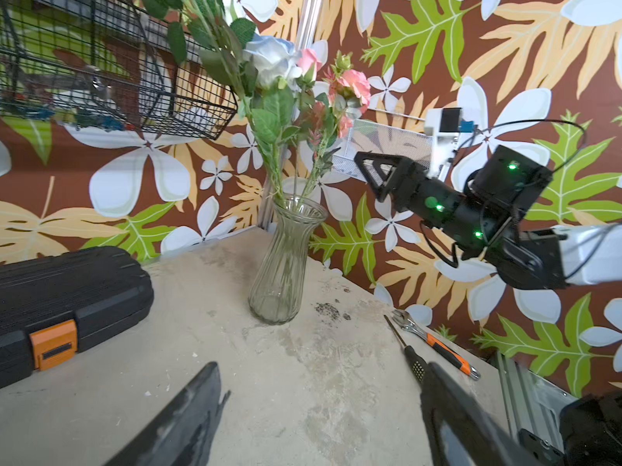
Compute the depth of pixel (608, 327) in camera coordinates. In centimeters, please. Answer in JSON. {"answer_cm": 50.0}
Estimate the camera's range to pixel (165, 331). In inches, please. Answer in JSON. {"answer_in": 16.6}
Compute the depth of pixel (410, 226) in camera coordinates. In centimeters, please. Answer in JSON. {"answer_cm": 65.8}
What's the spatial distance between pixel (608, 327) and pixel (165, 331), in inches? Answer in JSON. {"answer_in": 32.7}
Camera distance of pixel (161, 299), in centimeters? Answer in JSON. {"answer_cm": 47.2}
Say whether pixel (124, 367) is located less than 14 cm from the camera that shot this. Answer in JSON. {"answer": false}
